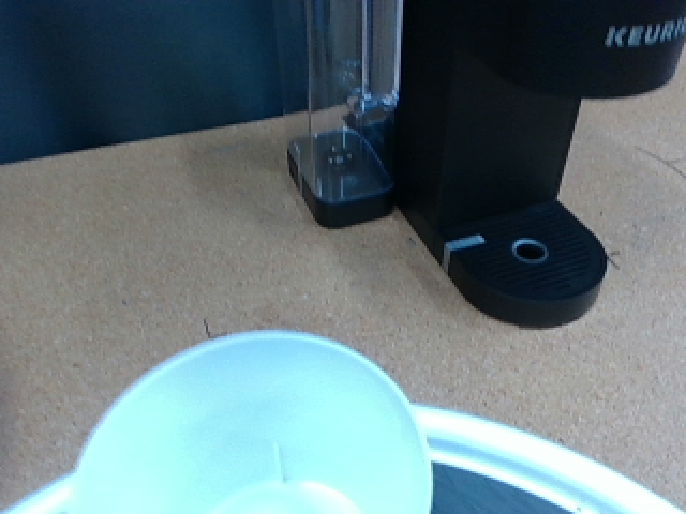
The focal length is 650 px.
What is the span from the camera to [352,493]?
0.194 meters

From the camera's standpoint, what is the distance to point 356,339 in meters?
0.495

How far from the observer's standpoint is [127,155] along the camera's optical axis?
0.687 meters

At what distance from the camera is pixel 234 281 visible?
1.781 ft

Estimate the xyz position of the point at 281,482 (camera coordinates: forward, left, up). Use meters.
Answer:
(0.201, 0.022, -0.069)

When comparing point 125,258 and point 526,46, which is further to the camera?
point 125,258

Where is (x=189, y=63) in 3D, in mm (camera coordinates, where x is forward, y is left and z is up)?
(678, 168, 199)

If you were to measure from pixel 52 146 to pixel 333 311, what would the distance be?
1.263 feet

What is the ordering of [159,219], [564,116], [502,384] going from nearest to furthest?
[502,384] < [564,116] < [159,219]

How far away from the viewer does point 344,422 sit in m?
0.175

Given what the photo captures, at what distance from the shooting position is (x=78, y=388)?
1.518 feet

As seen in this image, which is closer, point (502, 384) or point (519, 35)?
point (519, 35)

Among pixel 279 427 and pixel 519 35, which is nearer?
pixel 279 427

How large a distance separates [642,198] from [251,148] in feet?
1.285

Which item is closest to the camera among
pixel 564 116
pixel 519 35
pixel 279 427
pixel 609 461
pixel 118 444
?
pixel 118 444

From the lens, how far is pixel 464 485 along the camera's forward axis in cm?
21.6

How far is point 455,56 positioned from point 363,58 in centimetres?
6.3

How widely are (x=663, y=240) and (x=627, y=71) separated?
0.860ft

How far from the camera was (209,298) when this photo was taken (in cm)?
52.9

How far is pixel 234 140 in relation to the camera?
0.709 m

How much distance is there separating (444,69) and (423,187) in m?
0.114

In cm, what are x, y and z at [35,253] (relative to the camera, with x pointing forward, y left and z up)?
(57.2, 27.5, 0.2)

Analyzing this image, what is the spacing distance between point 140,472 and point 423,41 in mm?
393
